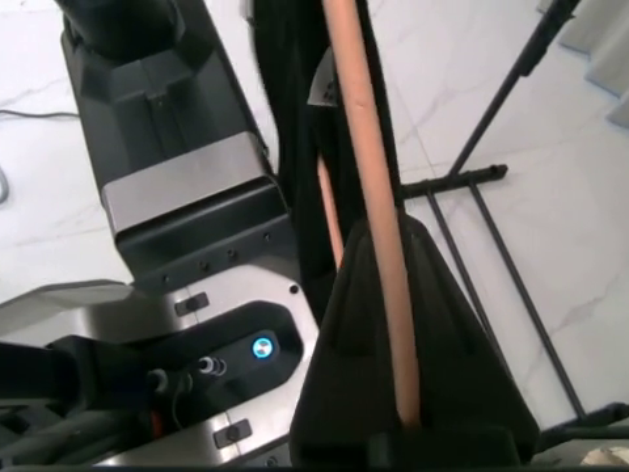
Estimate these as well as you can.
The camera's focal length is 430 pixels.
Q: camera to the spot at 591,216 distance pls
(in inches) Answer in JSON.
A: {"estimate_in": 48.4}
Q: Could you work out the distance between the spot at 79,201 and the spot at 591,216? (in inches) Answer in JSON.
A: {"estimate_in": 57.2}
Q: between the spot at 199,293 and the spot at 79,201 which is further from camera
Answer in JSON.
A: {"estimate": "spot at 79,201"}
Q: From where the camera sits, does the spot at 299,293 lie nearer than the spot at 578,299? Answer in JSON.
A: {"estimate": true}
Q: How far off is the spot at 226,21 from whoever took this picture? (in inches) Answer in JSON.
A: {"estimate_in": 56.3}
